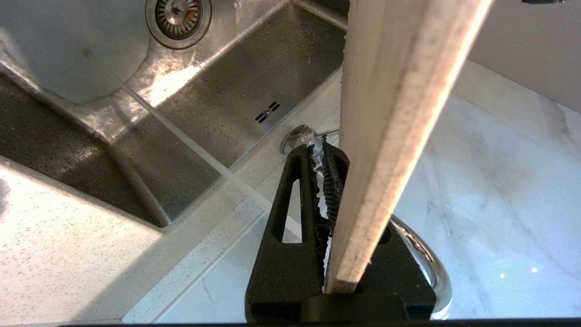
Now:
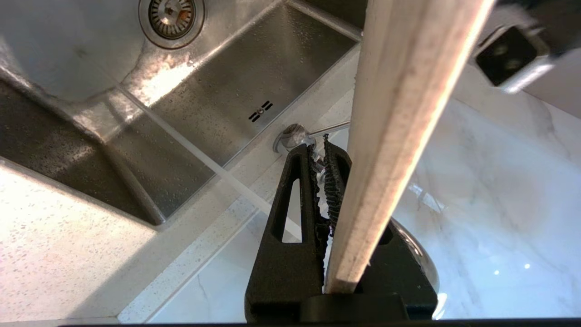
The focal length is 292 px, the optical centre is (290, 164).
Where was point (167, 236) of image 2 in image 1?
[173, 239]
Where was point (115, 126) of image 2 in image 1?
[121, 127]
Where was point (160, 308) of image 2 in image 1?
[165, 311]
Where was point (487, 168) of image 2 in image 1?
[498, 171]
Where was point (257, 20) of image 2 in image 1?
[264, 20]
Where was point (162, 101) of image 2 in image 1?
[168, 102]
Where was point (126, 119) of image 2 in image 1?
[132, 119]
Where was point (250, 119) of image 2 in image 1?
[257, 120]
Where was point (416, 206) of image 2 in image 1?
[425, 209]
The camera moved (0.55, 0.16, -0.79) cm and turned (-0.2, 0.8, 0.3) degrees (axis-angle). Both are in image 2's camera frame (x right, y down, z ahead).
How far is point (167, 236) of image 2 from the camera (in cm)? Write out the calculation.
In image 1: (173, 239)
Lens distortion: small
With the camera's turn undone = (173, 239) rotated by (0.2, -0.8, -0.3) degrees = (169, 239)
Shift in y = 239 − 236 = 3 px, too small to triangulate
Estimated depth ≈ 46.0 cm
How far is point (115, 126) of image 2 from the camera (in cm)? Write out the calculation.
In image 1: (121, 127)
Lens distortion: small
With the camera's turn undone = (121, 127) rotated by (0.2, -0.8, -0.3) degrees = (115, 127)
Shift in y = 127 − 126 = 1 px, too small to triangulate
Estimated depth ≈ 50.3 cm
